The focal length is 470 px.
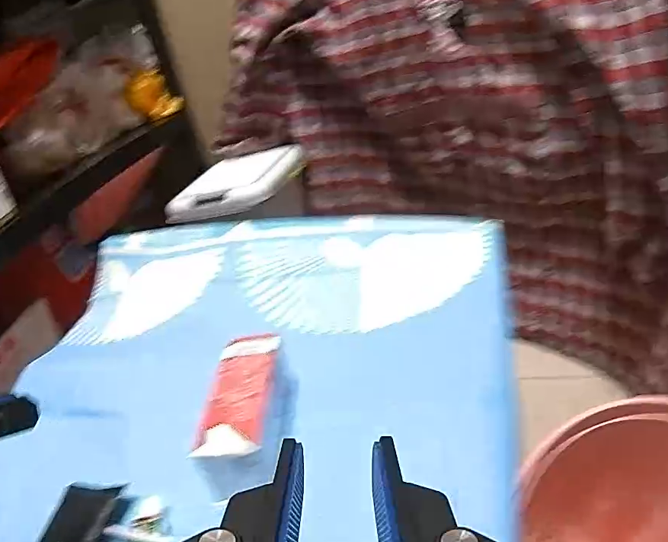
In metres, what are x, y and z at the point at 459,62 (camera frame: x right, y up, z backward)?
(0.183, 0.315, -0.632)

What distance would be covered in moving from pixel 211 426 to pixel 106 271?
1.296 feet

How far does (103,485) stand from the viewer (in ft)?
0.96

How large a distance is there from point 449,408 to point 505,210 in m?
0.50

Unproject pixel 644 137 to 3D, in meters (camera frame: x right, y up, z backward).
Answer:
(0.321, 0.153, -0.399)

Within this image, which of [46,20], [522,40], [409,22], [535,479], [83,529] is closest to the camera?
[83,529]

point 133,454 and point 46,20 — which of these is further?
point 46,20

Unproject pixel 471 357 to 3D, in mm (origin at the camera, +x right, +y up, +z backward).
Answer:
(101, -62, -329)

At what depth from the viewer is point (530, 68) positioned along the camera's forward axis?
0.56 meters

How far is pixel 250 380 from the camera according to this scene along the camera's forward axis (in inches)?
11.81

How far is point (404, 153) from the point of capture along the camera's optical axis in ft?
2.60

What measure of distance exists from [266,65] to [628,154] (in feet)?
1.99

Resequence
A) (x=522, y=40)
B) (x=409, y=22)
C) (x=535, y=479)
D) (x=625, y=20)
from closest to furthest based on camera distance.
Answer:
1. (x=535, y=479)
2. (x=625, y=20)
3. (x=522, y=40)
4. (x=409, y=22)

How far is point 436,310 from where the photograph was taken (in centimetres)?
39.2

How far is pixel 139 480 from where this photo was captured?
0.29m

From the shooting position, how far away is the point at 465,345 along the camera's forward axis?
34.3 cm

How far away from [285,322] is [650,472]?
369 mm

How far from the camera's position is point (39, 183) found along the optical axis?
648 millimetres

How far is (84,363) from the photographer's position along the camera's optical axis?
428mm

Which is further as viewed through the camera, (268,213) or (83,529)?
(268,213)

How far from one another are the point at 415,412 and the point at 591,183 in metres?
0.46

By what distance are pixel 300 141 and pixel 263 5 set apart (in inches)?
10.60

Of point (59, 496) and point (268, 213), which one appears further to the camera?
point (268, 213)
